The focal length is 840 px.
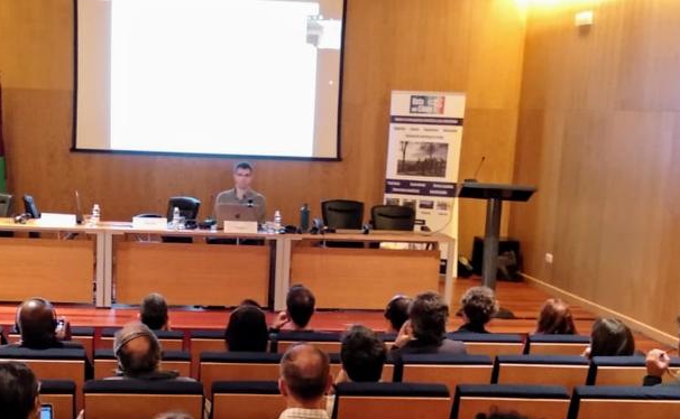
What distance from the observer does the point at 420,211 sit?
1054 centimetres

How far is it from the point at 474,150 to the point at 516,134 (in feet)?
1.86

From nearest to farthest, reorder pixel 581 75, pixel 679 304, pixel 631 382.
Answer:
pixel 631 382 < pixel 679 304 < pixel 581 75

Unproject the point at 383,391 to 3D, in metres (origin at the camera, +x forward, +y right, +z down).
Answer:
(3.49, 0.18, 0.76)

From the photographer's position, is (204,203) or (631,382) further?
(204,203)

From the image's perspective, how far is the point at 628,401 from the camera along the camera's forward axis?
12.0 feet

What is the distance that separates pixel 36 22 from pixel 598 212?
6.53m

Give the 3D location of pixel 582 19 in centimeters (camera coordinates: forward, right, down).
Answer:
(907, 249, -196)

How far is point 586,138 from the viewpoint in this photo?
9008 mm

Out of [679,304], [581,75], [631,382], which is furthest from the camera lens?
[581,75]

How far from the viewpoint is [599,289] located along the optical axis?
8.61m

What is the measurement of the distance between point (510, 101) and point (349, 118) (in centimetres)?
204

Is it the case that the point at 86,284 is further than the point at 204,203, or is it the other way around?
the point at 204,203

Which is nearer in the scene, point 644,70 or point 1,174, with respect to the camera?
point 644,70

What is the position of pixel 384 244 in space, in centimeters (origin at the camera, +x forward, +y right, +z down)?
(835, 42, 35)

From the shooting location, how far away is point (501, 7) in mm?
10572

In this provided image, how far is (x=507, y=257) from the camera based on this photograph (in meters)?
10.4

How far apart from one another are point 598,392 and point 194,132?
23.3 feet

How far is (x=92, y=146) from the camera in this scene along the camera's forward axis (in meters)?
9.84

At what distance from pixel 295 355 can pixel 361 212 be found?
5.45 m

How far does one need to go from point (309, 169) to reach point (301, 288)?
5.42 metres

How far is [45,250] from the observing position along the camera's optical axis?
735 cm

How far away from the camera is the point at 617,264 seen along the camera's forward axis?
830 centimetres
